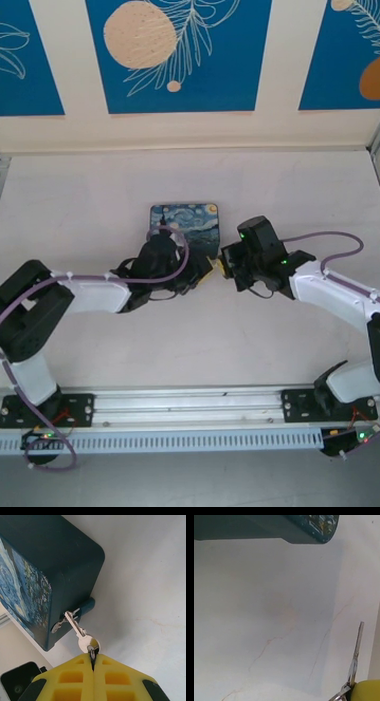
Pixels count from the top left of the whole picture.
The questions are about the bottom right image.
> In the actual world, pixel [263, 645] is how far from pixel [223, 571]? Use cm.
7 cm
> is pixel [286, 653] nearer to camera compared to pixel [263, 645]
no
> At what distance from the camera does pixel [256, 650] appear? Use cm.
20 cm
